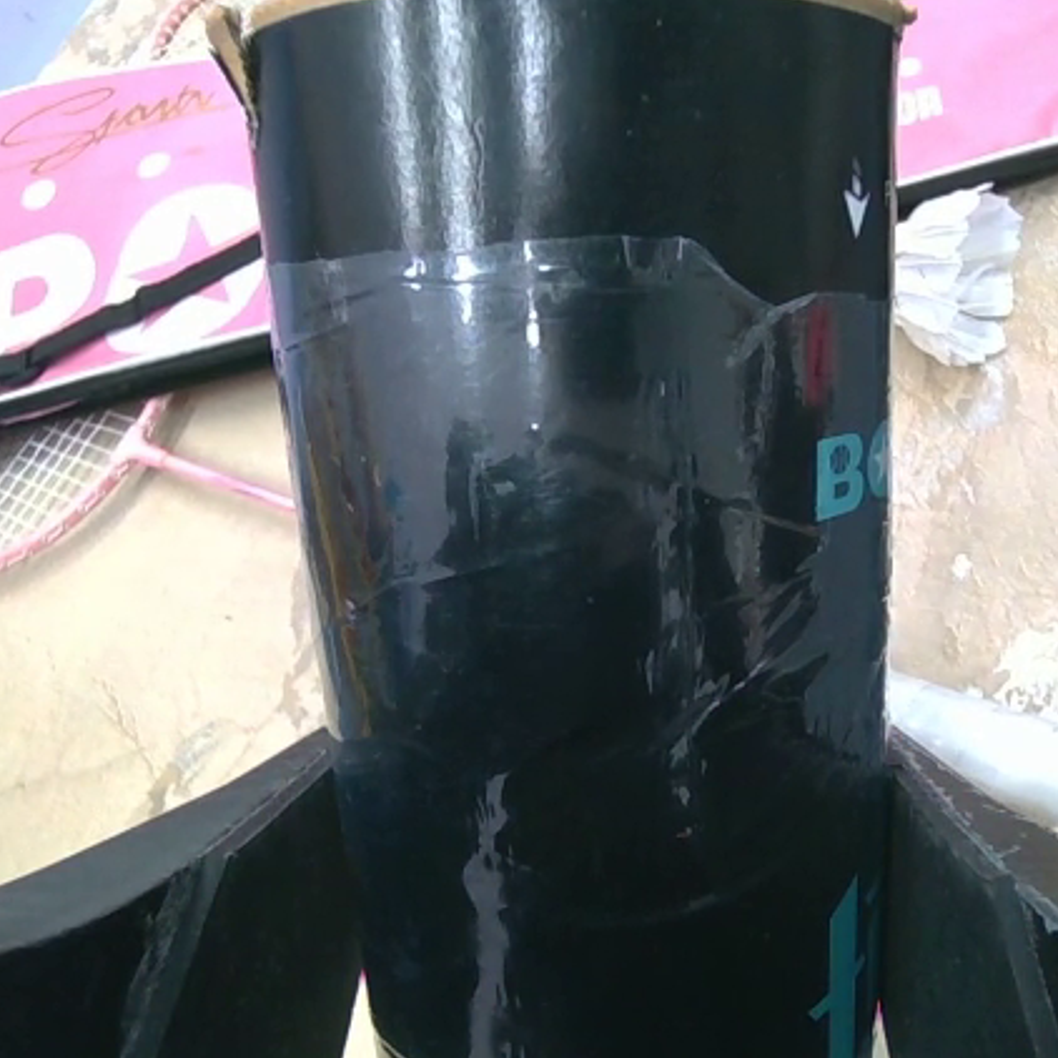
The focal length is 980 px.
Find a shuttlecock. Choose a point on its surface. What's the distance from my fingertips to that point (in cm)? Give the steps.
Where the fingertips would meet: at (623, 736), depth ≈ 14.8 cm
Shuttlecock: at (958, 239), depth ≈ 34.4 cm
Forward = object depth - fingertip depth = 34.4 - 14.8 = 19.6 cm
Right of the fingertips ≈ 10.8 cm
Down from the fingertips ≈ -14.3 cm
Distance = sqrt(forward^2 + right^2 + down^2) = sqrt(19.6^2 + 10.8^2 + (-14.3)^2) = 26.6 cm
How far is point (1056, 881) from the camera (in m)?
0.09
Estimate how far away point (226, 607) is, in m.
0.42
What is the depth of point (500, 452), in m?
0.08
